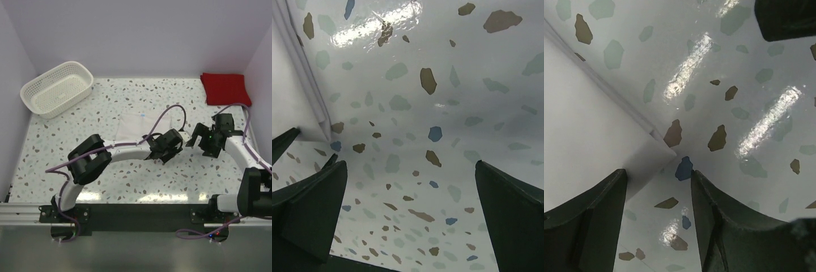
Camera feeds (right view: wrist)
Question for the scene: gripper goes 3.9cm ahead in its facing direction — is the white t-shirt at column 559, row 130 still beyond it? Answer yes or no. no
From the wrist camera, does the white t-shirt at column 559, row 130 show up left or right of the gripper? left
